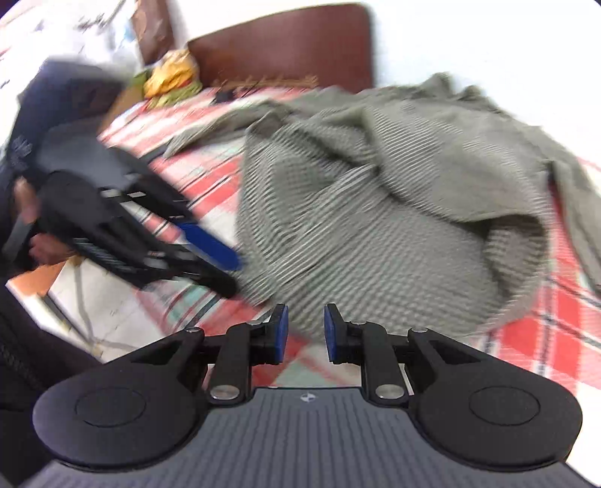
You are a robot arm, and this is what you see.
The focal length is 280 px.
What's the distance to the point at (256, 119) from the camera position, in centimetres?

48.2 centimetres

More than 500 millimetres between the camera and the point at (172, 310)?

No

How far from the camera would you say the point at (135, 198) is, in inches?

7.5 inches

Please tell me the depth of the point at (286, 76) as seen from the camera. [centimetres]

65.9 centimetres

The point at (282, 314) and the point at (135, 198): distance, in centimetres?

15.8 centimetres

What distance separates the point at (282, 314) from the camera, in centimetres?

11.3 centimetres

